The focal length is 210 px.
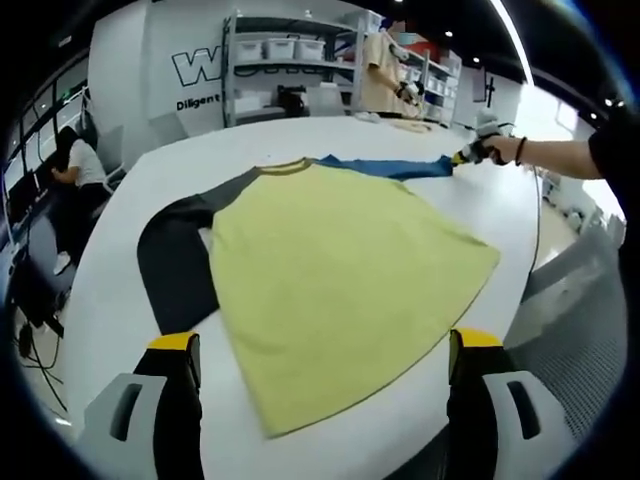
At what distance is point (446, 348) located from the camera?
6.26 inches

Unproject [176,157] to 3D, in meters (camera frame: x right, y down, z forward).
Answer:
(-0.505, -0.280, 0.553)

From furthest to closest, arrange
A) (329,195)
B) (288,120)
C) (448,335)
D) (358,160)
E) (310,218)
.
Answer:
(288,120), (358,160), (329,195), (310,218), (448,335)

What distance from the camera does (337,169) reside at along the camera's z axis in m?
0.43

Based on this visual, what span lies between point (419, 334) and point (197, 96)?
108.16 inches

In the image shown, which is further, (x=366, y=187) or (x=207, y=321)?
(x=366, y=187)

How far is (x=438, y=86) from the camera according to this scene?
2814 mm

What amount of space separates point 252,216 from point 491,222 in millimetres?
447

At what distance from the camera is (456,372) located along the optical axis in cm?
6.8

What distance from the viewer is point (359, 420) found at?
11.5cm

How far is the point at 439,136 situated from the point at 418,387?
133.2 cm

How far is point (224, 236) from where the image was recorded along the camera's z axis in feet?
0.85

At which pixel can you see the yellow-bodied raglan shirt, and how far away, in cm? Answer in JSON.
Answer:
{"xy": [330, 270], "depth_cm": 22.8}

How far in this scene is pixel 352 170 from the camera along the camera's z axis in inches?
17.00

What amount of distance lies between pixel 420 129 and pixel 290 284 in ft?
3.96

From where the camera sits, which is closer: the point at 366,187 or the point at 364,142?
the point at 366,187

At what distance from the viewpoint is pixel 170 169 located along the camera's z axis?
1.540 ft

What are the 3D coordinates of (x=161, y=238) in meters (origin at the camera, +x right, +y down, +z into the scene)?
(-0.236, -0.002, 0.240)
